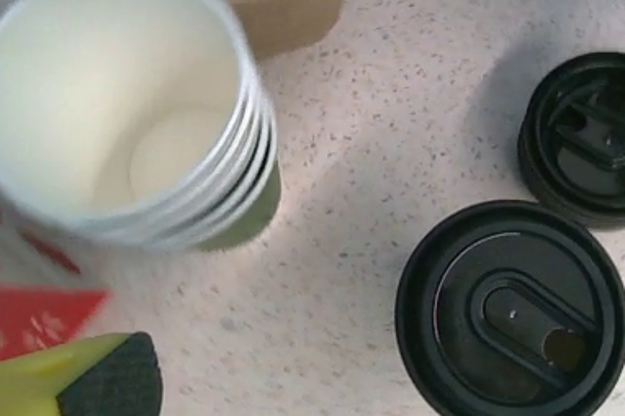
**Question:** Tracing a straight line with your finger from the spare lid at (611, 135) toward the coffee cup at (511, 318), do you move left or right?
**Answer:** left

**Question:** As the camera sees it, are both 'the gripper isn't right of the spare lid at (611, 135)' and 'the spare lid at (611, 135) isn't left of the gripper' true?
**Answer:** yes

**Question:** Someone ordered these by distance from the lens, farthest first: the spare lid at (611, 135), then the black lid at (540, 297). Is that wrong or correct?
**Answer:** correct

**Question:** If the black lid at (540, 297) and the spare lid at (611, 135) swapped places, would the black lid at (540, 297) end up closer to the camera than it is now?
**Answer:** no

